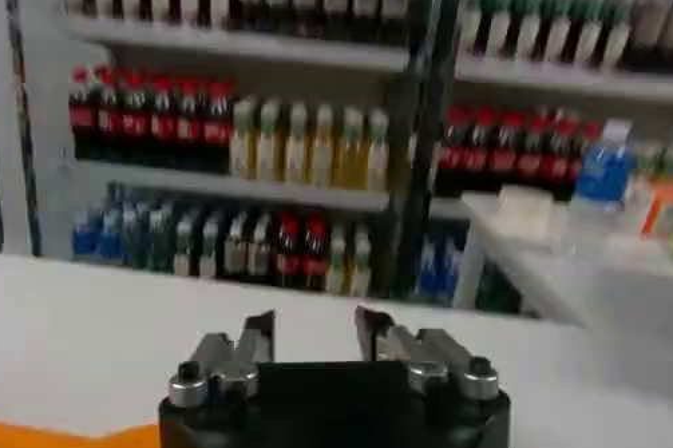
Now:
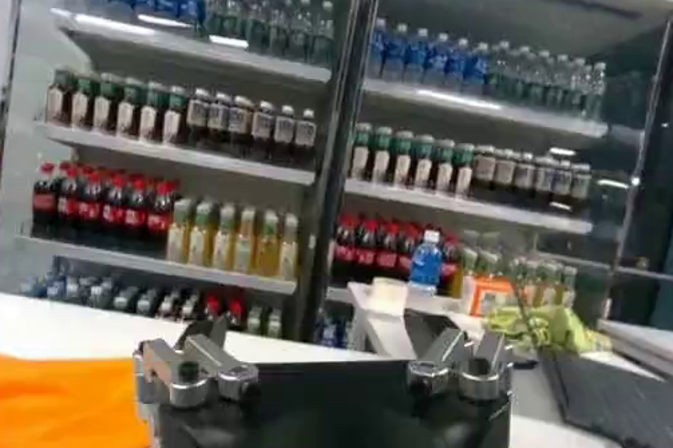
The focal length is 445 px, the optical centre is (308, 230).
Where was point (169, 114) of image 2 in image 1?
out of view
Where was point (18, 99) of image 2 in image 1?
out of view
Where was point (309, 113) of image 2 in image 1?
out of view
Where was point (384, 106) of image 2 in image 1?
out of view
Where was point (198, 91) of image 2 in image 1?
out of view
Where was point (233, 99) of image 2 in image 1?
out of view
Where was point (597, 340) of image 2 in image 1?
out of view
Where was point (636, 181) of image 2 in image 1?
out of view
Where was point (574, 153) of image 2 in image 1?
out of view
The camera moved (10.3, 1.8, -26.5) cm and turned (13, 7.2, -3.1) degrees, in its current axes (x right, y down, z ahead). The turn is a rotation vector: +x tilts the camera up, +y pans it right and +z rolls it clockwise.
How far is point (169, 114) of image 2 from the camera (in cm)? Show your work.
In image 1: out of view, so can't triangulate
Depth ≈ 142.1 cm
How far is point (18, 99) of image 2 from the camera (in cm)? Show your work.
In image 1: out of view, so can't triangulate
Depth ≈ 130.0 cm
